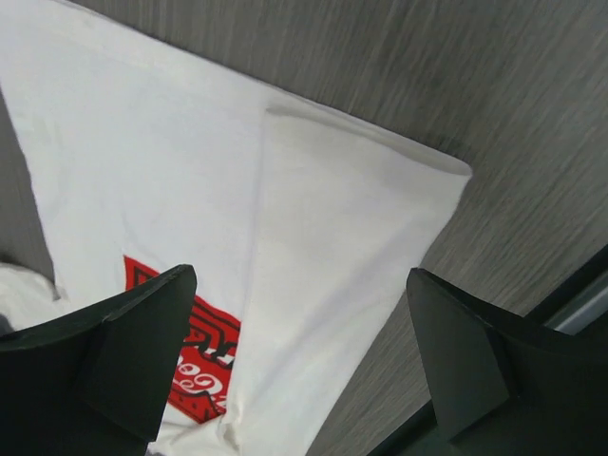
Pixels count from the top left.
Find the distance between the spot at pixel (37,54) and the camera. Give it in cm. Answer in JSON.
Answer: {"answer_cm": 29.4}
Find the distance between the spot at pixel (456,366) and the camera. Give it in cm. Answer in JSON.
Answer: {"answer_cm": 10.0}
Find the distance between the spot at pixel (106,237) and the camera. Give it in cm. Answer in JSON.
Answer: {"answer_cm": 37.8}
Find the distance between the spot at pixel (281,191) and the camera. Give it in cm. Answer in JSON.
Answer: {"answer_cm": 26.0}
